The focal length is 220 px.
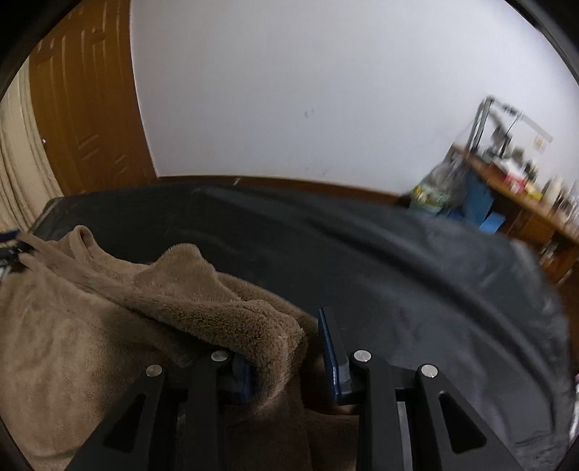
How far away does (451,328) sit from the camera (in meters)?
0.157

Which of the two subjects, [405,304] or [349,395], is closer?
[349,395]

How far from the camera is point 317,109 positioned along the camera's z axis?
1151 mm

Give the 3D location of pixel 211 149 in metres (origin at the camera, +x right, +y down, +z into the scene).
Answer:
(-0.599, -0.755, 1.414)

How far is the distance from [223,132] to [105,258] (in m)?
1.455

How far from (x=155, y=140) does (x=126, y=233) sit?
5.535ft

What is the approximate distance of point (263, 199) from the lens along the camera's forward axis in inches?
10.48

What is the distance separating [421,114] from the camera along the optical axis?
40.42 inches

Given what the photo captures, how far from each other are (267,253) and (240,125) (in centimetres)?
140.2

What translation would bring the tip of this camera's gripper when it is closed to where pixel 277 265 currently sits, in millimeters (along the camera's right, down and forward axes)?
(-15, -26, 74)

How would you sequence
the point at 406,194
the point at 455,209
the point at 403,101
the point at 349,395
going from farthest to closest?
the point at 406,194
the point at 455,209
the point at 403,101
the point at 349,395

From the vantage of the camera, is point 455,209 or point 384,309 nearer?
point 384,309

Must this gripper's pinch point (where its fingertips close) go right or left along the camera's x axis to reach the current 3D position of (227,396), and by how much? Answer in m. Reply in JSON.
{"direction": "left", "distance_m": 0.024}

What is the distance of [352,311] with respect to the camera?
0.173 meters

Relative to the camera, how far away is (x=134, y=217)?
0.814ft

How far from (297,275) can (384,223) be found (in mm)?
125

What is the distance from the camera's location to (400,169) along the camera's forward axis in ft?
4.413

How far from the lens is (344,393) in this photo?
0.206 feet

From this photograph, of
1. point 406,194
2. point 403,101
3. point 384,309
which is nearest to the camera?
point 384,309

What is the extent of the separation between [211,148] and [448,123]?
5.454 feet

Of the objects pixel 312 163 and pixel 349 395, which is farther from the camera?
pixel 312 163

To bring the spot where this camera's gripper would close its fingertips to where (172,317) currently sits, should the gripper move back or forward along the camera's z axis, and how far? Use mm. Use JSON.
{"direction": "back", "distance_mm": 37}

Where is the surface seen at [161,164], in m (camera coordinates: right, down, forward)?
(-1.102, -0.746, 1.514)

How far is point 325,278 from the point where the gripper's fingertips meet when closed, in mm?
72

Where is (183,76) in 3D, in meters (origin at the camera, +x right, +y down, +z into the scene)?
(-0.737, -1.185, 1.000)

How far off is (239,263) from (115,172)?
5.174ft

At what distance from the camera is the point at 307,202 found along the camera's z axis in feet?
0.857
